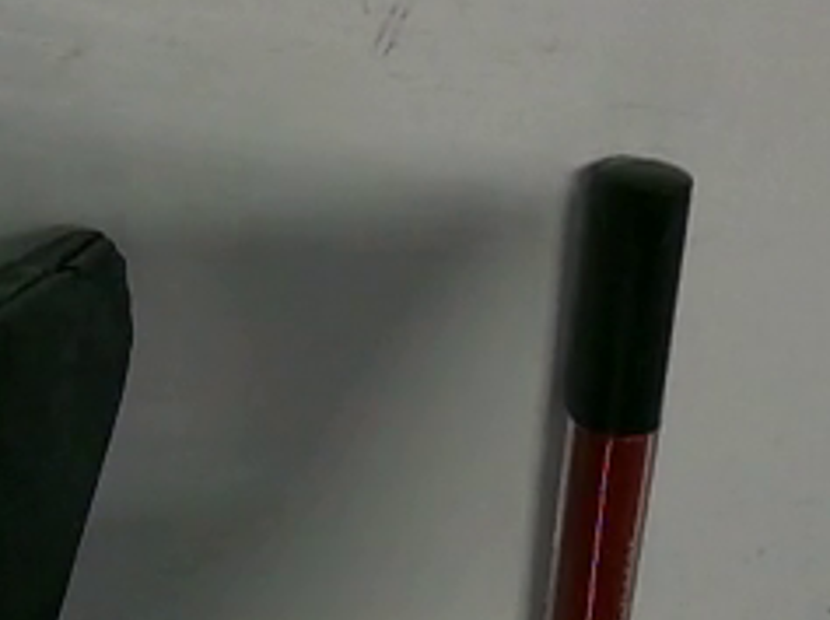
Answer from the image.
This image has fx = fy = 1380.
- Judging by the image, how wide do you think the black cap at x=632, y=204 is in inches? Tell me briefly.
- 0.6 inches or so.
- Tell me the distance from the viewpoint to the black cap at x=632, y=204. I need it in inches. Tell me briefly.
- Estimated at 7.4 inches.
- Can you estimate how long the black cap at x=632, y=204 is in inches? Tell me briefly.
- Around 1.6 inches long.
